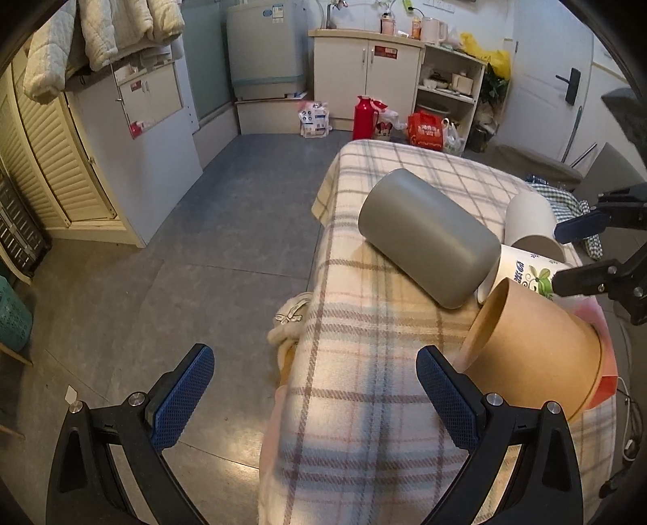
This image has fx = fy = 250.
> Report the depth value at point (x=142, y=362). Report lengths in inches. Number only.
24.9
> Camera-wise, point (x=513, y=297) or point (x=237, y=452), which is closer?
point (x=513, y=297)
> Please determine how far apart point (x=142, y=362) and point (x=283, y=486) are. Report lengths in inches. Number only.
30.1
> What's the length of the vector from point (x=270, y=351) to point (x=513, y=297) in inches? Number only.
25.6
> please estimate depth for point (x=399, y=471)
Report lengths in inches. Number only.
4.4
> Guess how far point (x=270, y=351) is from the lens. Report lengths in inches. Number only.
26.6
